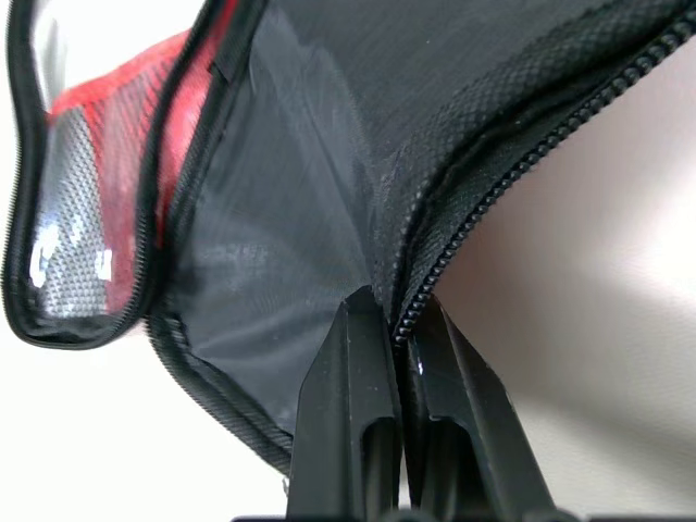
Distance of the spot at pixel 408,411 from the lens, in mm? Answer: 67
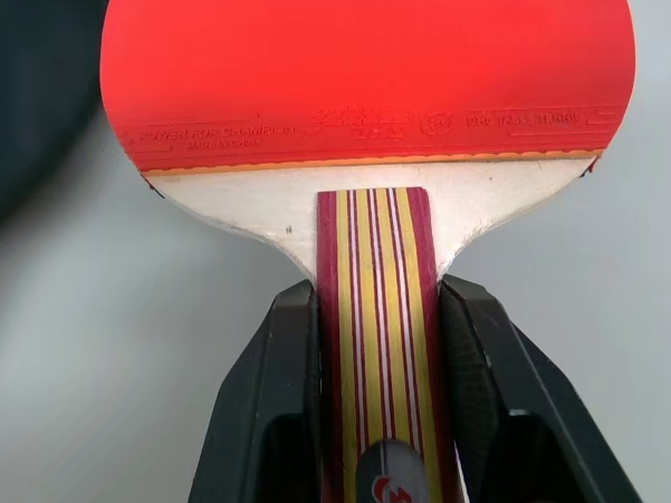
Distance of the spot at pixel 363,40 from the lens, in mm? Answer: 107
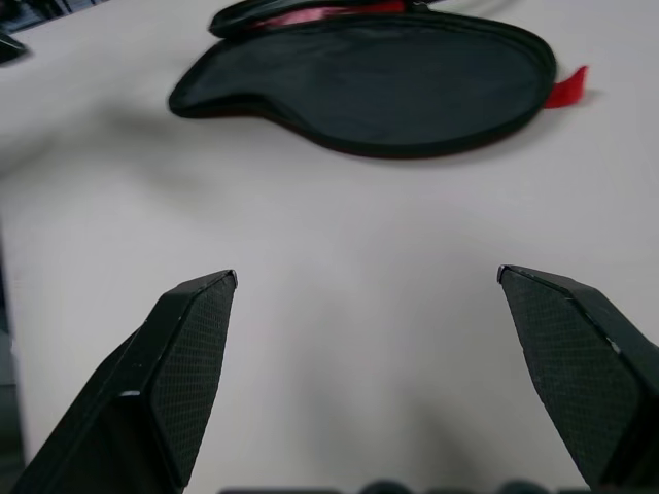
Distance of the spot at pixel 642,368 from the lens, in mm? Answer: 60
